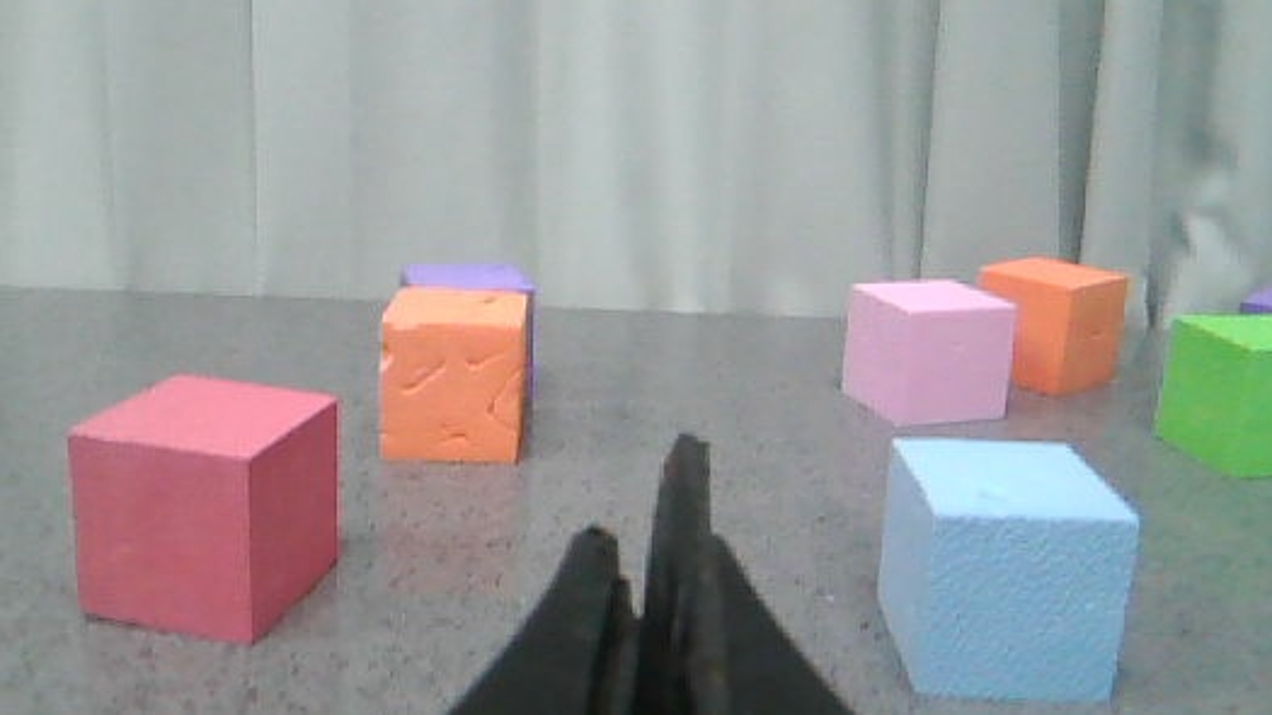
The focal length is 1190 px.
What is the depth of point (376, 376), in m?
0.629
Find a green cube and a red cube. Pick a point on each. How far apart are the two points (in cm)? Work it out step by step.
Green cube: at (1258, 398), depth: about 53.8 cm
Red cube: at (204, 478), depth: about 35.4 cm
Offset across the image: about 40.4 cm
Depth offset = 53.8 - 35.4 = 18.4 cm
Distance = sqrt(offset across the image^2 + depth offset^2) = sqrt(40.4^2 + 18.4^2) = 44.4 cm
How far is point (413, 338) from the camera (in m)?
0.500
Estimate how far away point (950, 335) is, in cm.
58.7
